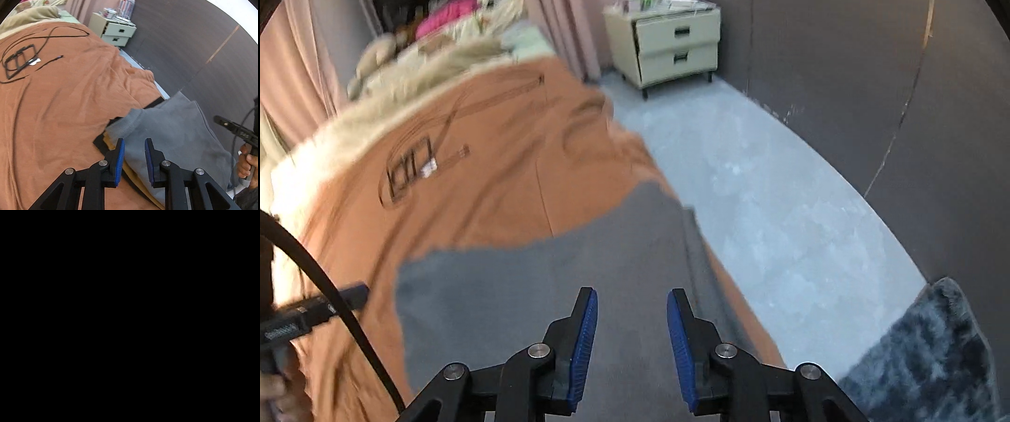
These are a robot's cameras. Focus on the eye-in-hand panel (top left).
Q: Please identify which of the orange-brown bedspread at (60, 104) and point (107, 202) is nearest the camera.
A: Point (107, 202)
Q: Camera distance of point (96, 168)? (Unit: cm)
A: About 6.7 cm
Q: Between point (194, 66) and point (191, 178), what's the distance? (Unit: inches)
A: About 43.0 in
